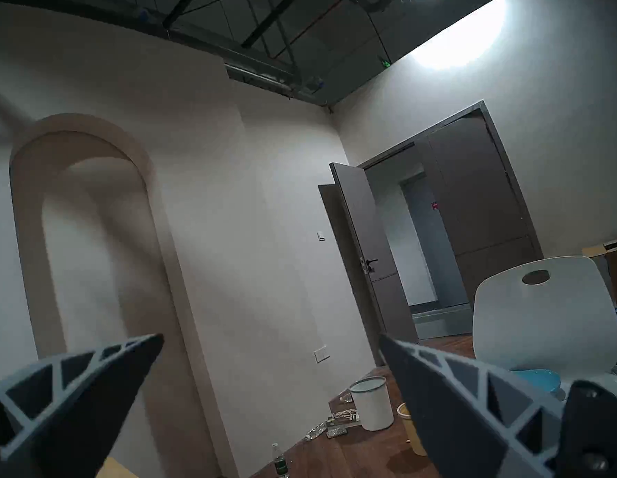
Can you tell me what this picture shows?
It shows a tilted view of a dim room with an arched recess in a pale wall, an open dark door, a white chair and a few items on the brown floor, with gripper fingers in the foreground.
How far does point (x=458, y=55) lie from the point of view of this shot? Answer in m.
3.34
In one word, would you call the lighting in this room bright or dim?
Dim
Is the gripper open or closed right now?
The gripper is open, with a wide gap between its two fingers.
How much distance separates the camera from point (x=410, y=473)? Answer in m.
1.40
How far away from the viewer does the plastered arch located at (x=85, y=201) sit? Answer in m.
1.71
Say the depth of point (x=351, y=315). Answer in m.
3.19
